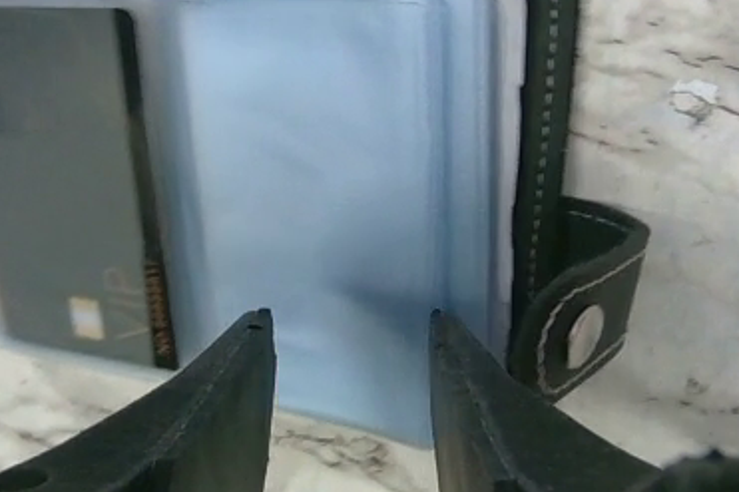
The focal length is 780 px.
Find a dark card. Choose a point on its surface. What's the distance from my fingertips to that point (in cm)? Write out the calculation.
Where the fingertips would meet: pixel (349, 333), depth ≈ 14.9 cm
Dark card: pixel (56, 176), depth ≈ 18.0 cm
Forward = object depth − fingertip depth = 18.0 − 14.9 = 3.1 cm
Right of the fingertips ≈ -6.9 cm
Down from the fingertips ≈ -3.2 cm
Distance = √(forward² + right² + down²) = √(3.1² + (-6.9)² + (-3.2)²) = 8.2 cm
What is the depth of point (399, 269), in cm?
15.4
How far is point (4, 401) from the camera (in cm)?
23.8
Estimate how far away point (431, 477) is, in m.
0.185
